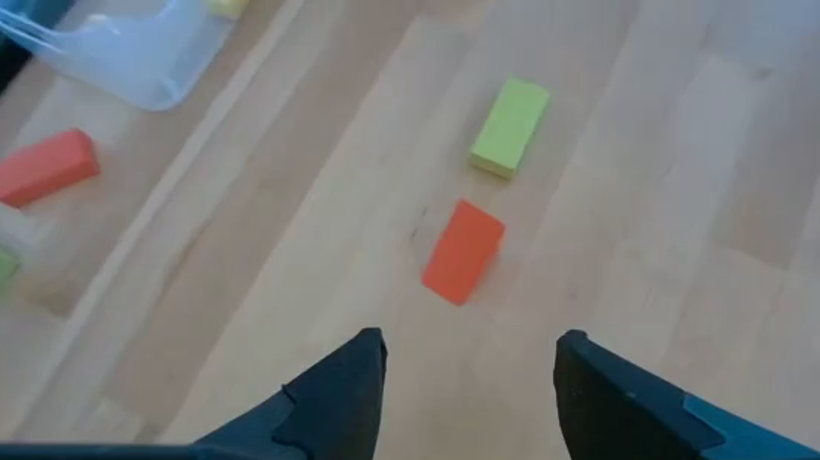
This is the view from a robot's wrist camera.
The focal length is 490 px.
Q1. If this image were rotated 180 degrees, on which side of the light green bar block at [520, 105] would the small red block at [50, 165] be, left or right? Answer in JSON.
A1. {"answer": "right"}

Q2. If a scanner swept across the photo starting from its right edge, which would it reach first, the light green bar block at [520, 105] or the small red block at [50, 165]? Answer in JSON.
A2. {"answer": "the light green bar block"}

